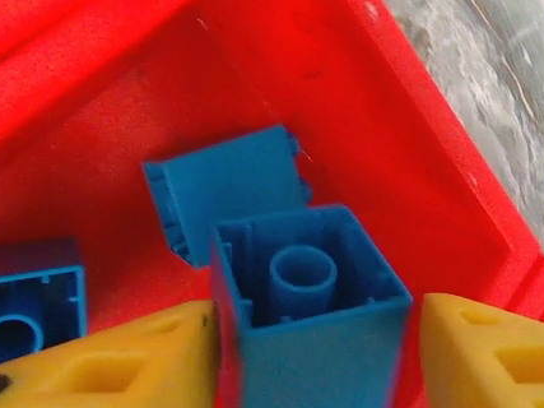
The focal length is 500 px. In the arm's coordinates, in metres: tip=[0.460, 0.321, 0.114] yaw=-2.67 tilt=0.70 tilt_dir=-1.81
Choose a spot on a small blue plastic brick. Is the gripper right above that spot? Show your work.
Small blue plastic brick: pixel (288, 277)
Going straight down, the gripper lands at: (320, 321)
Gap right in the image ≈ -0.003 m
Gap up in the image ≈ 0.007 m
Image right, in the arm's axes = (cos(yaw), sin(yaw)) = (cos(-2.67), sin(-2.67)) = (-0.891, -0.454)
Image up, in the arm's axes = (-sin(yaw), cos(yaw)) = (0.454, -0.891)
Move = gap right × image right + gap up × image up = -0.003 × (-0.891, -0.454) + 0.007 × (0.454, -0.891) = (0.006, -0.005) m
Goal = tip + move = (0.460, 0.321) + (0.006, -0.005) = (0.466, 0.316) m
Distance to move = √(0.006² + (-0.005)²) = 0.008 m
Lined up (within 0.02 m)? 0.008 < 0.02, so yes
